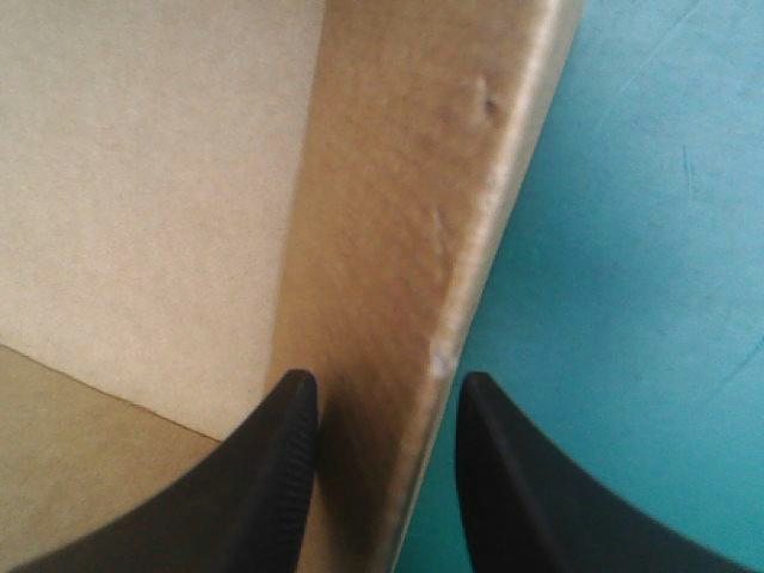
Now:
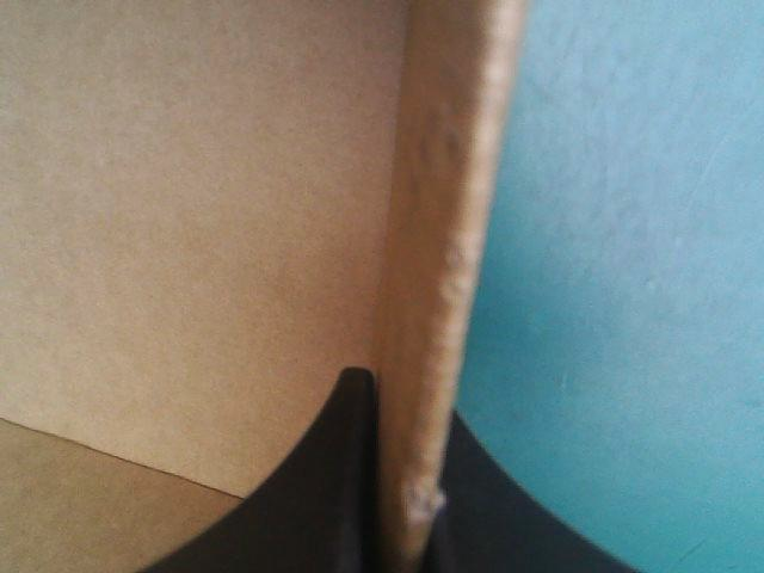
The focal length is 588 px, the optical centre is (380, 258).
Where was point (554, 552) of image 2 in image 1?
on the gripper
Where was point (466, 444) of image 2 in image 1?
on the gripper
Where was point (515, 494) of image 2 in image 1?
on the gripper
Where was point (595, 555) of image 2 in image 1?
on the gripper
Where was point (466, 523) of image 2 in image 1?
on the gripper
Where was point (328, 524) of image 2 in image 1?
on the gripper
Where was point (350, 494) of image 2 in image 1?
on the gripper
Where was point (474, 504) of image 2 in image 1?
on the gripper
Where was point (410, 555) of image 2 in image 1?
on the gripper
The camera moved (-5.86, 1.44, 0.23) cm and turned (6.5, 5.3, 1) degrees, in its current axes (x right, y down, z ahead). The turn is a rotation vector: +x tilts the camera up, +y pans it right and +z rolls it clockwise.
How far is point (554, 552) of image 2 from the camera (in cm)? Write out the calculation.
Match in image 1: it moves with the camera, so can't triangulate
Estimated depth ~ 6.3 cm
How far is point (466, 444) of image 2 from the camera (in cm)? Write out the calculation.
Match in image 1: it moves with the camera, so can't triangulate
Estimated depth ~ 9.0 cm
